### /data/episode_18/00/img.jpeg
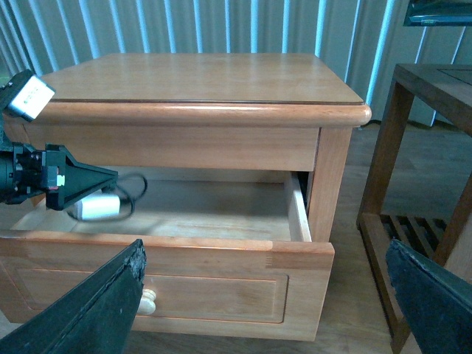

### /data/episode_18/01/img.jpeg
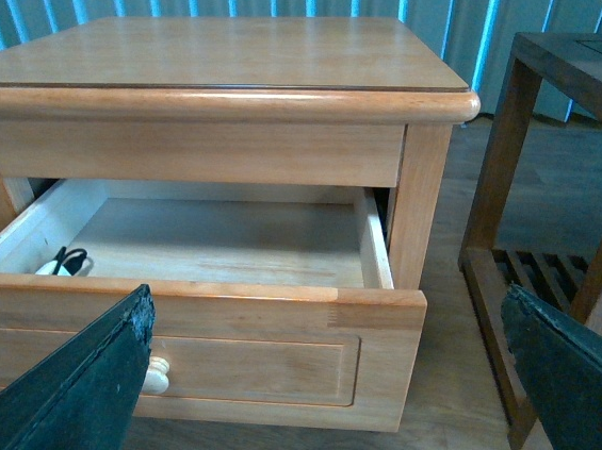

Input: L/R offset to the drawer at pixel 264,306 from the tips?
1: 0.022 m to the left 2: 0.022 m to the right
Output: 1
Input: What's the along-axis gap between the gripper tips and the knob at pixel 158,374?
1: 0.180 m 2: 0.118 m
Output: 2
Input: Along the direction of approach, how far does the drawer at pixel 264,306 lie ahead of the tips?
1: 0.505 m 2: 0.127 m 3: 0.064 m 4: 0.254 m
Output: 2
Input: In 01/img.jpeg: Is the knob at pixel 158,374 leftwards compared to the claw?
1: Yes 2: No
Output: 1
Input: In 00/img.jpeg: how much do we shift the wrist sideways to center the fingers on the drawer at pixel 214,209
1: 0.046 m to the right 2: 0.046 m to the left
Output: 2
